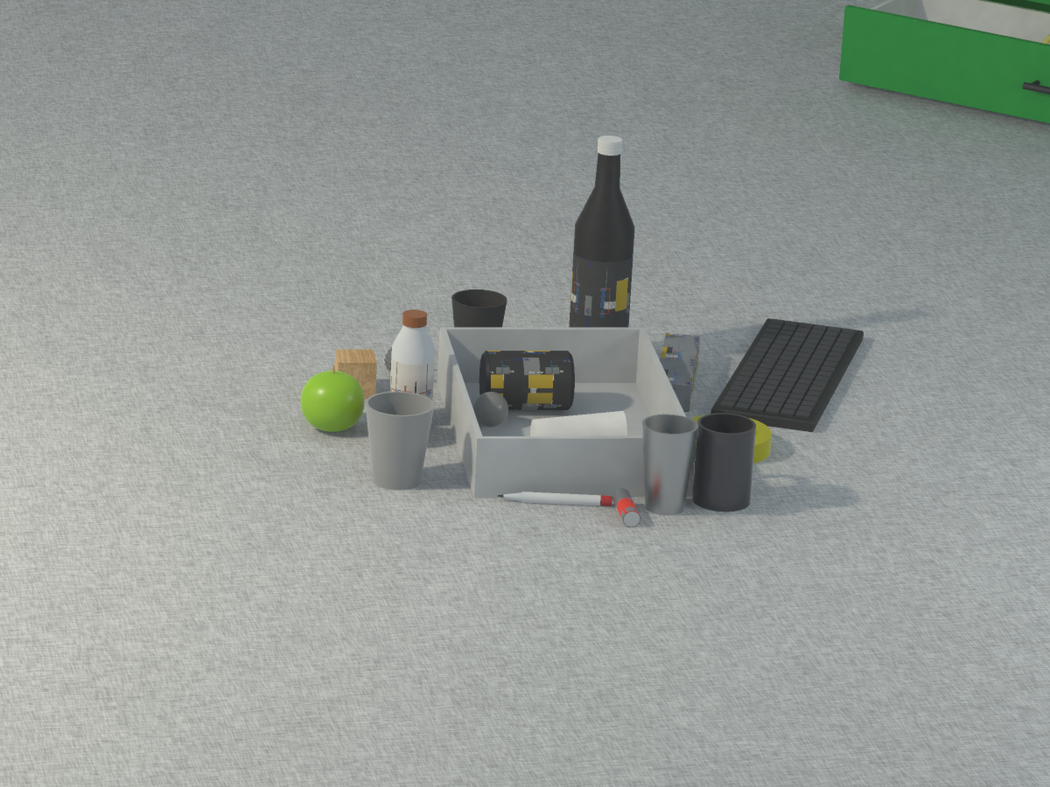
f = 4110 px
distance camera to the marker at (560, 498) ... 4.81 metres
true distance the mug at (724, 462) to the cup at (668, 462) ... 0.07 metres
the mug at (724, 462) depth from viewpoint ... 4.80 metres
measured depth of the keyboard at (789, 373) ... 5.22 metres
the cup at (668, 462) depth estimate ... 4.77 metres
